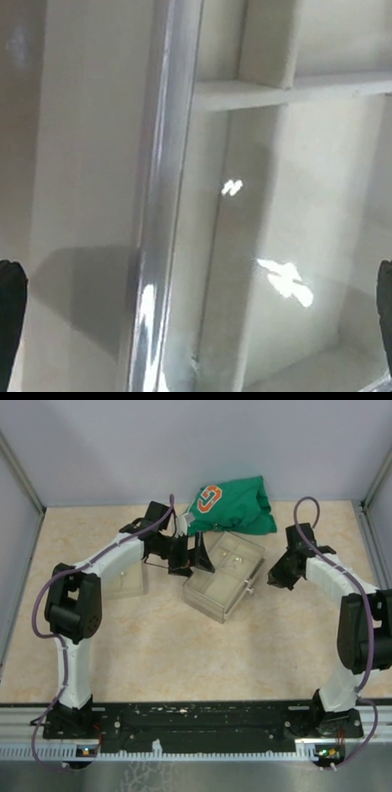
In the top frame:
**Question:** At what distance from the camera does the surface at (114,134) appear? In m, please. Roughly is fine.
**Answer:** 0.12 m.

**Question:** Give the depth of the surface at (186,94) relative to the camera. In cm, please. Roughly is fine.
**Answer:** I'd estimate 12 cm.

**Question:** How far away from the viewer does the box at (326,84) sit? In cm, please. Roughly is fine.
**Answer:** 19 cm.

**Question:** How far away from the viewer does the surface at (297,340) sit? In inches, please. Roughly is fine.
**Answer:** About 9 in.

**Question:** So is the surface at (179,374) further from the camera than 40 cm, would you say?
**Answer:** no

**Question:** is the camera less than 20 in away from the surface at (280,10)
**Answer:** yes

